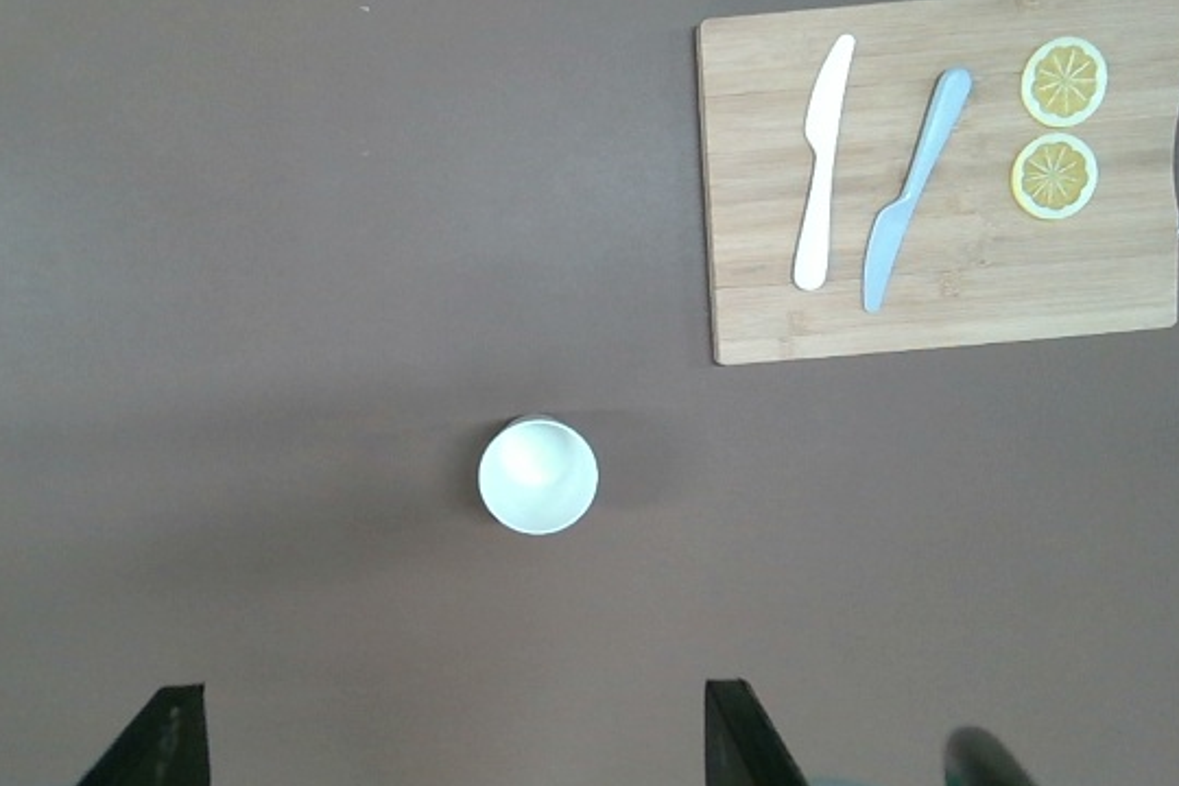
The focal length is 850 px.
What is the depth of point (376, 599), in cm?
64.5
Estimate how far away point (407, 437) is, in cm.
62.8
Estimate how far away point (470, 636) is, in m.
0.649
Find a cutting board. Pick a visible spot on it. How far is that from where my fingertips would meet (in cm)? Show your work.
Where the fingertips would meet: at (455, 695), depth ≈ 16.4 cm
Cutting board: at (990, 274), depth ≈ 59.3 cm
Forward = object depth − fingertip depth = 59.3 − 16.4 = 42.9 cm
Right of the fingertips ≈ 34.9 cm
Down from the fingertips ≈ -14.0 cm
Straight-line distance = √(forward² + right² + down²) = √(42.9² + 34.9² + (-14.0)²) = 57.0 cm
